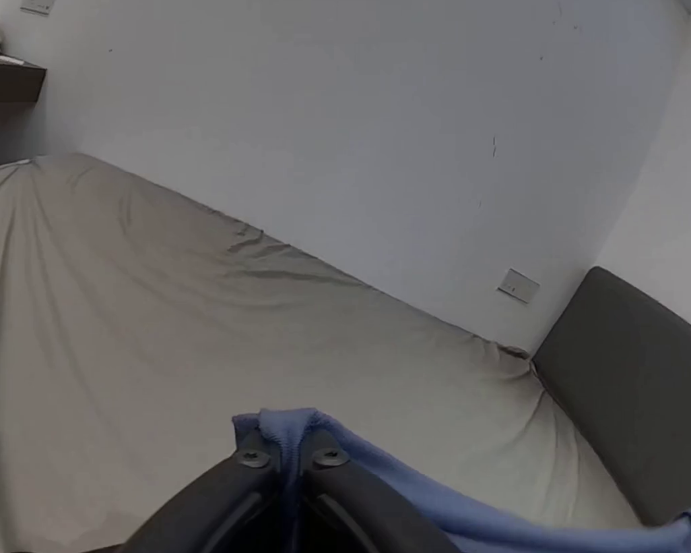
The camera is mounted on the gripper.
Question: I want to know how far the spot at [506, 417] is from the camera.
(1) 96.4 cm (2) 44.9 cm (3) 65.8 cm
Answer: 1

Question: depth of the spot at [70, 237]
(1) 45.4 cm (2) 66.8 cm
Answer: 2

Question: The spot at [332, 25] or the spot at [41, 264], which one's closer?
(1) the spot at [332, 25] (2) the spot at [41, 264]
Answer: 2

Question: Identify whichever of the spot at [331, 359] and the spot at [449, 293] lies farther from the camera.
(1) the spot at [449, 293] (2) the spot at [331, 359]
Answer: 1

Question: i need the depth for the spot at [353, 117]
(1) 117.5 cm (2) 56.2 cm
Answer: 1

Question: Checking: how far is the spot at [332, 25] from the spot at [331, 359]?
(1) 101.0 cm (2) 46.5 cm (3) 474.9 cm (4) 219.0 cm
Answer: 1

